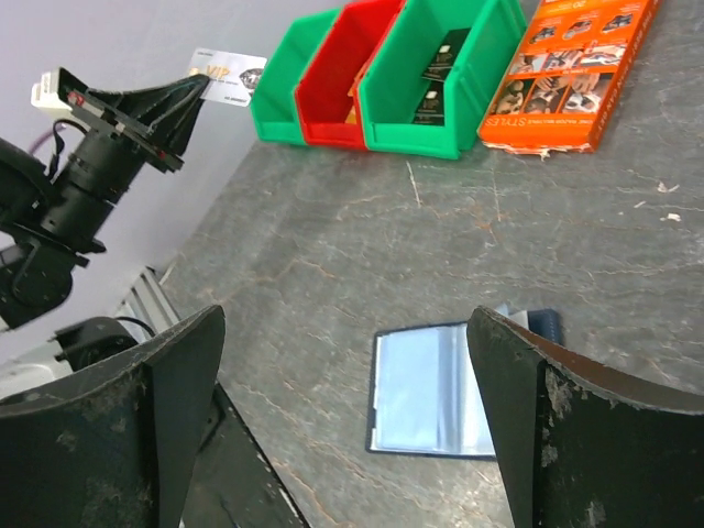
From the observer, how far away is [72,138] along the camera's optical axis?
1.901ft

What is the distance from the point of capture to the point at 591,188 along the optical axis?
1.099 feet

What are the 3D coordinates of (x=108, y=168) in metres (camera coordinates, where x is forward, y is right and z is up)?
(0.406, -0.230, 0.092)

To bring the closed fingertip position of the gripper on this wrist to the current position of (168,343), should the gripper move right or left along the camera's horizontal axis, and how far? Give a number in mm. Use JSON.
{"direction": "left", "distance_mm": 44}

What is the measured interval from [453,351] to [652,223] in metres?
0.17

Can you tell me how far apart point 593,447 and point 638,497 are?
0.033 ft

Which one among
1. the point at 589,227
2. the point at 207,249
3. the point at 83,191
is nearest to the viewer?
the point at 589,227

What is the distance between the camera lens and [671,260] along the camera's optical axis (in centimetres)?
28.2

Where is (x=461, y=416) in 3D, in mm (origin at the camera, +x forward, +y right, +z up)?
(312, 81, -110)

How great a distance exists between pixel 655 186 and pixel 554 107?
0.336 feet

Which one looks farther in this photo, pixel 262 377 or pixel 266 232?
pixel 266 232

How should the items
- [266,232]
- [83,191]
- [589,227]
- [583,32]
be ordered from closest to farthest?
[589,227] < [583,32] < [83,191] < [266,232]

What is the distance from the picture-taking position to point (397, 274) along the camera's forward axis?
417mm

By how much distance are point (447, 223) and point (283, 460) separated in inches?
10.71

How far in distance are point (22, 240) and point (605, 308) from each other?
18.98 inches

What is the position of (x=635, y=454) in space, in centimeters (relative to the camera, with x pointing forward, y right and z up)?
(6.4, 4.3, -2.8)

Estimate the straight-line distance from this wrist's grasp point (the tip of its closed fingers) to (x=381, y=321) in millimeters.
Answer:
261

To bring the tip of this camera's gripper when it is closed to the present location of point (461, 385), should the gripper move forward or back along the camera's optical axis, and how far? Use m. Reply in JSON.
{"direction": "forward", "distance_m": 0.172}

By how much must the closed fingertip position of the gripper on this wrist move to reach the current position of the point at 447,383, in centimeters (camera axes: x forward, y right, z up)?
(18.0, 7.6, -7.2)

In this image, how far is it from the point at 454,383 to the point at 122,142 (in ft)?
1.21

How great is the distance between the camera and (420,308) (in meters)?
0.39

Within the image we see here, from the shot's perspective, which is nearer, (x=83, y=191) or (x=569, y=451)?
(x=569, y=451)

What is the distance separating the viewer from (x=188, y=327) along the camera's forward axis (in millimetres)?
122

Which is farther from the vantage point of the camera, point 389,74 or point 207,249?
point 207,249

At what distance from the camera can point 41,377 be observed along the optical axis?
1.347 feet

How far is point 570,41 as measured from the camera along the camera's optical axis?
0.38 m

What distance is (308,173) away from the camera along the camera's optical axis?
1.921 feet
